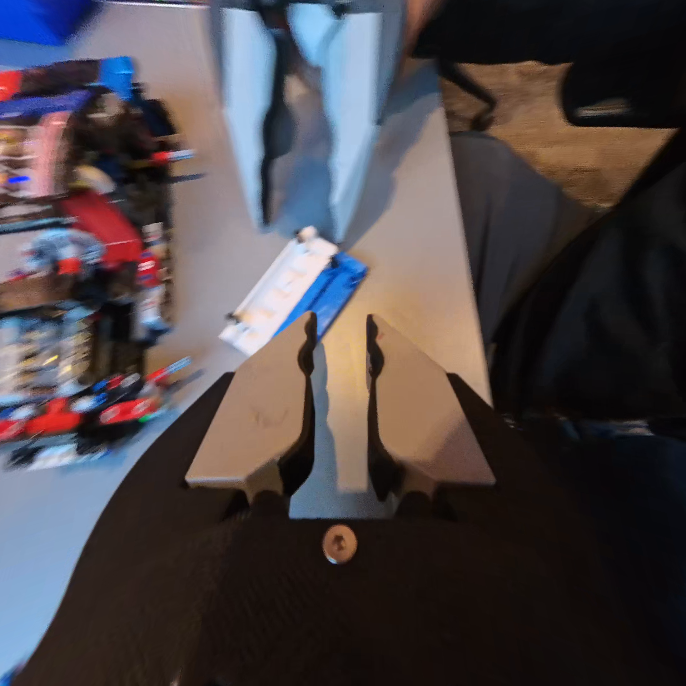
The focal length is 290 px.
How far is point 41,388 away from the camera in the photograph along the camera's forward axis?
0.15 metres

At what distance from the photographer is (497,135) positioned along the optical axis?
1.08 m

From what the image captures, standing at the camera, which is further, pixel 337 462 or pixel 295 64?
pixel 295 64

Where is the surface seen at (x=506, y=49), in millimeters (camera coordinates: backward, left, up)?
(-228, -129, 233)

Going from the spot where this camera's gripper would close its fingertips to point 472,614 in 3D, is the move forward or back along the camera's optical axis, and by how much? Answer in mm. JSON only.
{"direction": "back", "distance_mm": 110}

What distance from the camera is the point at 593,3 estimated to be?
0.644 ft

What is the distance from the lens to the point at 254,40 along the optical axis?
0.14m

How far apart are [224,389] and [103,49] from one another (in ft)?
1.22

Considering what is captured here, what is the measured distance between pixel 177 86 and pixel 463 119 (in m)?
1.21

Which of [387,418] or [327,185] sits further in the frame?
[327,185]

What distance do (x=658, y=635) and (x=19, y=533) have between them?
0.32m

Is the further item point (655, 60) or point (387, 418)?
point (655, 60)

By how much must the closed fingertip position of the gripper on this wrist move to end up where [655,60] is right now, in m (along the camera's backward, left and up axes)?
(-0.066, -0.238, 0.199)

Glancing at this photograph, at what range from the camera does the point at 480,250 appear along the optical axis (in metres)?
0.25

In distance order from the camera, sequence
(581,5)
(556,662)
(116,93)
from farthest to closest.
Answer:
(581,5)
(116,93)
(556,662)

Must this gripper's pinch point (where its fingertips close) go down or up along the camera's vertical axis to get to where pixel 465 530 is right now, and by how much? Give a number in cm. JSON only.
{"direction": "down", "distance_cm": 4.9}

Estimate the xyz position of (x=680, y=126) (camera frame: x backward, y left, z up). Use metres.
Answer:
(-0.246, -0.289, 0.185)

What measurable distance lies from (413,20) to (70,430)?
0.27m

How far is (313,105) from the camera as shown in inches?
9.21

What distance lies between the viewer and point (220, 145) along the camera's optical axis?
22.6 cm

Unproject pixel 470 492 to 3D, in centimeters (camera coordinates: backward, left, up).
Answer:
(-6.1, -2.7, -3.2)

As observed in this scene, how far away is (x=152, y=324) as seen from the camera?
0.569 feet

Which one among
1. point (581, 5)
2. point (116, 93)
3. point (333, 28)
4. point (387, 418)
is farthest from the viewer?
point (581, 5)

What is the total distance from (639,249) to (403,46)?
0.16 meters

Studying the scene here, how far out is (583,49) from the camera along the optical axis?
224 millimetres

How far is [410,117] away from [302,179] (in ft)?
0.33

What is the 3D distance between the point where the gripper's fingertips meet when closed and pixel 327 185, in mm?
119
